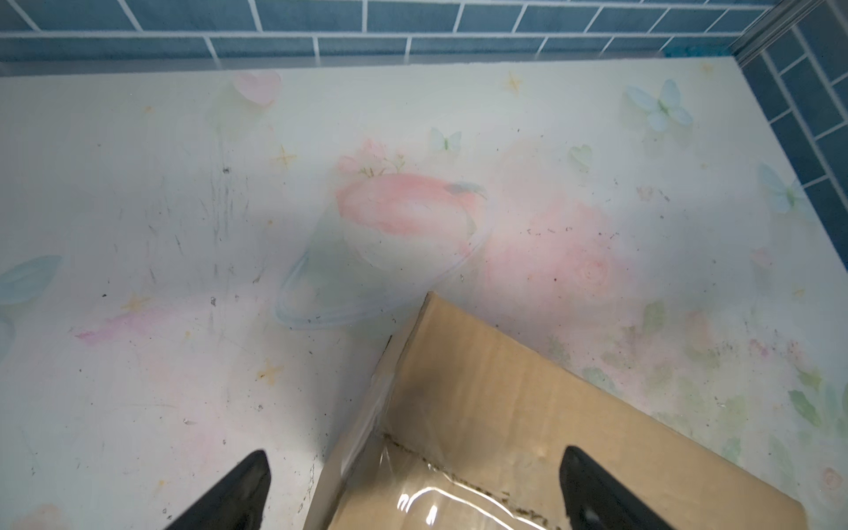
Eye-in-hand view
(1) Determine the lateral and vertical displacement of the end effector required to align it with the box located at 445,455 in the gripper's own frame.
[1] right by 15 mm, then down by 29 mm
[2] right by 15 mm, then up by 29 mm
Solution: [1]
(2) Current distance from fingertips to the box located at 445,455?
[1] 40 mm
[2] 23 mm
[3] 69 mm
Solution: [1]
